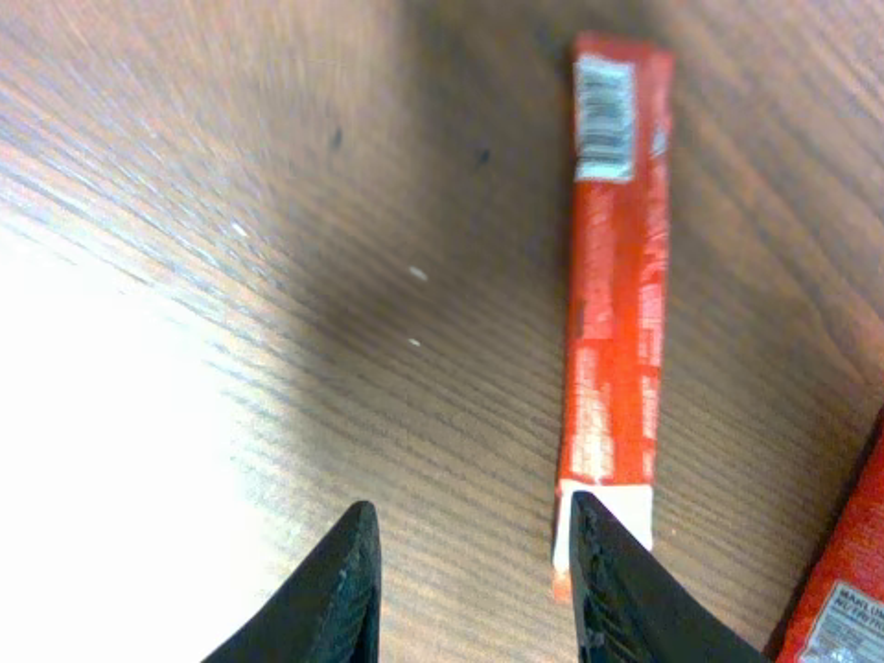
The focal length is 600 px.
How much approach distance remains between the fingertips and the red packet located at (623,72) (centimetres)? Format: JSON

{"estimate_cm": 10.8}

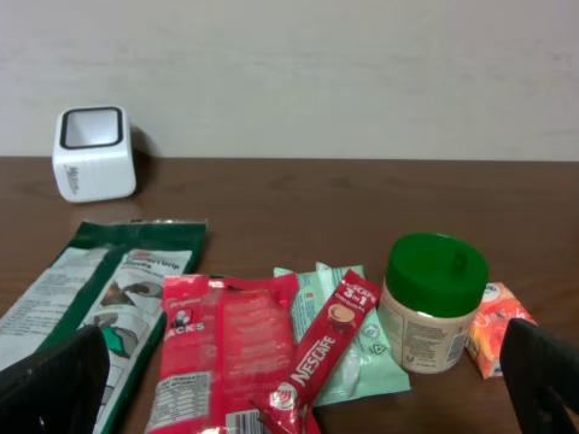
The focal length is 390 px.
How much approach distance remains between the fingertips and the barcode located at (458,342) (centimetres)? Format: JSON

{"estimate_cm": 13.7}

